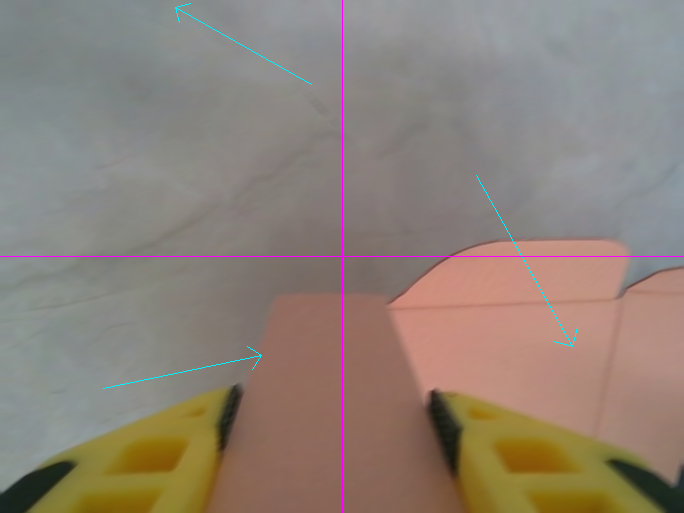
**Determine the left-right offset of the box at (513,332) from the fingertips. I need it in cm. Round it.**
right by 7

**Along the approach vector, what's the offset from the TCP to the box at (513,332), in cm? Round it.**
7

